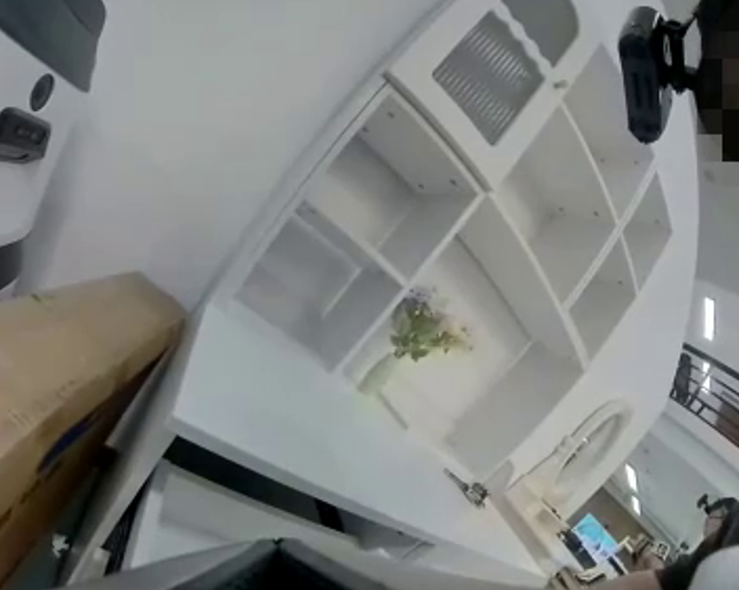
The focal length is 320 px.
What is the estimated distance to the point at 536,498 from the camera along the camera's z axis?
4.590ft

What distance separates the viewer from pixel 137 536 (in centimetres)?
16.4

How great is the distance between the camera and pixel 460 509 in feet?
1.797

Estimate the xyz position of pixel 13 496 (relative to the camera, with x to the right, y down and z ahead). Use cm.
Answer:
(-33.1, 17.2, 13.4)

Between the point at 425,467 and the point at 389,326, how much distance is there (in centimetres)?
41.5

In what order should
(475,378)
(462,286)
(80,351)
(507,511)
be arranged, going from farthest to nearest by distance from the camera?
1. (507,511)
2. (475,378)
3. (462,286)
4. (80,351)

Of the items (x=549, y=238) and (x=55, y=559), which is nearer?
(x=55, y=559)

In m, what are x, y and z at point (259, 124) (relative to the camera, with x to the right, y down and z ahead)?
(-0.234, -0.414, 0.716)

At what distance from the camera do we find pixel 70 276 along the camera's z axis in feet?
1.916

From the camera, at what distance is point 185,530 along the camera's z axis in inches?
10.51

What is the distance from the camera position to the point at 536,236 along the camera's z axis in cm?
107.3

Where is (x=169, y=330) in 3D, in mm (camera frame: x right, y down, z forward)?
(-353, 49, 491)

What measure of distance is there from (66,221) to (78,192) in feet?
0.260

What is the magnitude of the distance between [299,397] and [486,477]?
85.5cm

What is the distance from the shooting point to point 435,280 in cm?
97.1

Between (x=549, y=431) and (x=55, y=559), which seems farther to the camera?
(x=549, y=431)

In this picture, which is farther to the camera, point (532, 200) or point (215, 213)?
point (532, 200)

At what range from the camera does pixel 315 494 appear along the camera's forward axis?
251mm

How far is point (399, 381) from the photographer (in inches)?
39.57

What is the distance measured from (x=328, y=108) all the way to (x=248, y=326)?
571 mm

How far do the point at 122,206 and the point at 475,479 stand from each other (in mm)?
1306

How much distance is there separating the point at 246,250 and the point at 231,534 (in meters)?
0.458

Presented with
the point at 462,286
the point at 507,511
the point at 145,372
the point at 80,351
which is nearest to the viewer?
the point at 80,351
